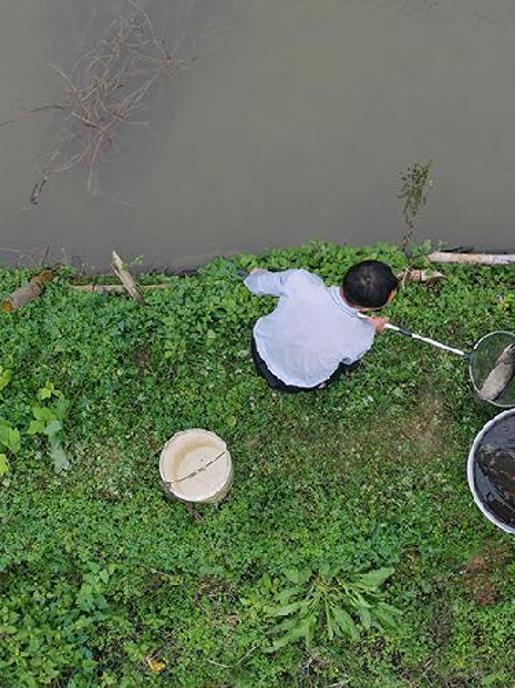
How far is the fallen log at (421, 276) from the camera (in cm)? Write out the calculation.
Opposite edges: (397, 275), (445, 275)
Actual span ≈ 27.7 cm
Span in pixels = 445 − 397 = 48 px
Focal length ≈ 750 px
Distance from the camera = focal length × actual span / span in pixels = 750 × 27.7 / 48 = 432.8 cm
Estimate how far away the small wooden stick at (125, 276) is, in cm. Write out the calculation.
Opposite edges: (111, 252), (143, 302)
Actual span ≈ 33.4 cm
Span in pixels = √((143 − 111)² + (302 − 252)²) = 59 px
Distance from the camera = focal length × actual span / span in pixels = 750 × 33.4 / 59 = 424.6 cm
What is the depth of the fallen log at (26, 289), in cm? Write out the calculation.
Opposite edges: (4, 311), (55, 269)
Actual span ≈ 38.0 cm
Span in pixels = √((55 − 4)² + (311 − 269)²) = 66 px
Distance from the camera = focal length × actual span / span in pixels = 750 × 38.0 / 66 = 431.8 cm
